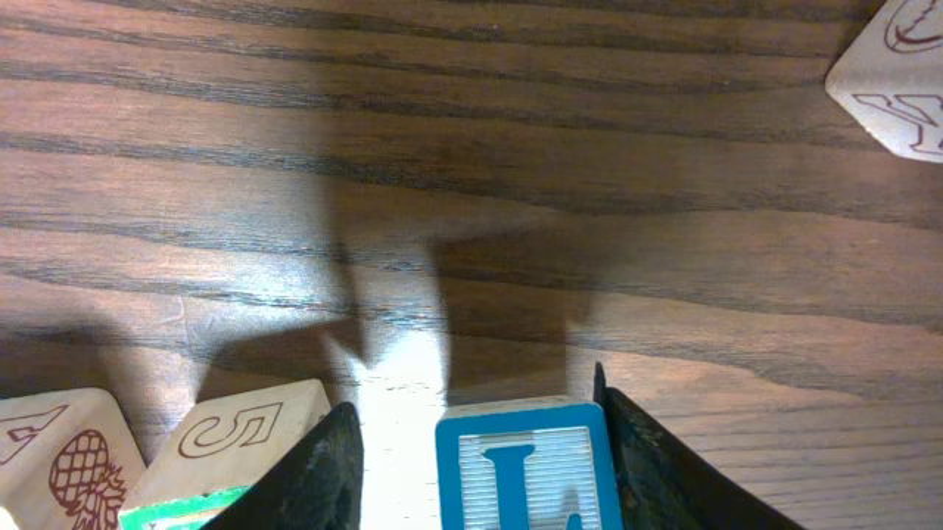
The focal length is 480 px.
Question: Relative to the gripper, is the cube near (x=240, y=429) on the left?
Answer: Yes

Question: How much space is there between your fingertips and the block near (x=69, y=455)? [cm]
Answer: The block near (x=69, y=455) is 7.7 centimeters away.

